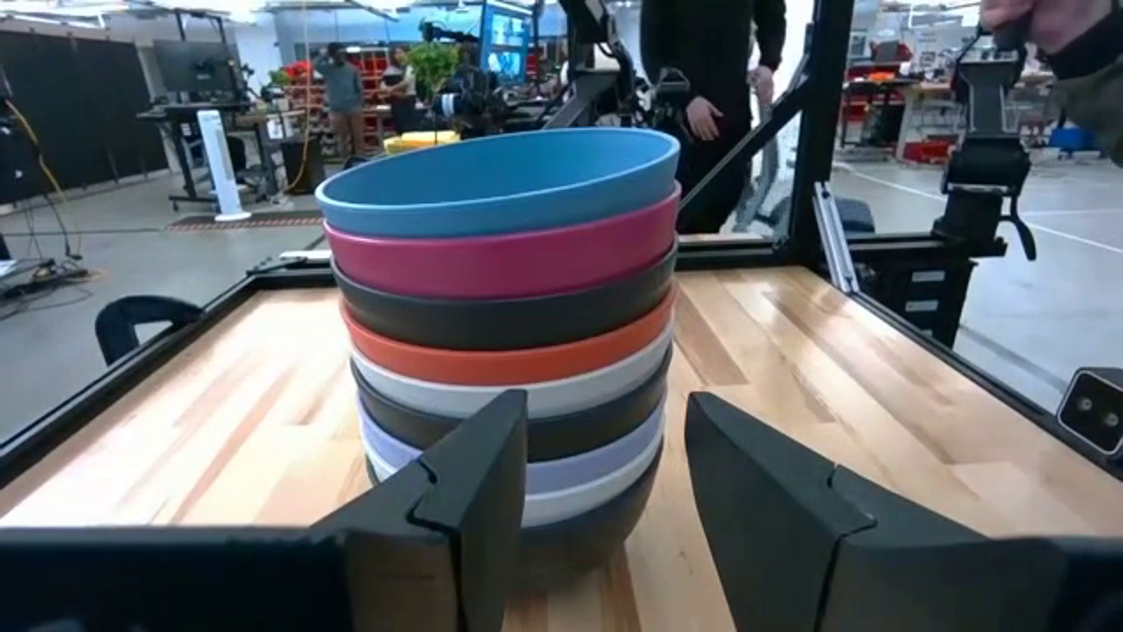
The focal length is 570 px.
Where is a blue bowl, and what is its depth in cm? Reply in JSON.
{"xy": [558, 190], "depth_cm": 17.9}
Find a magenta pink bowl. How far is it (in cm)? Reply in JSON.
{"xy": [558, 260], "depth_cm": 18.6}
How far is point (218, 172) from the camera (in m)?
4.688
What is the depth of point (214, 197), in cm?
501.2
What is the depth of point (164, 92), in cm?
535.5
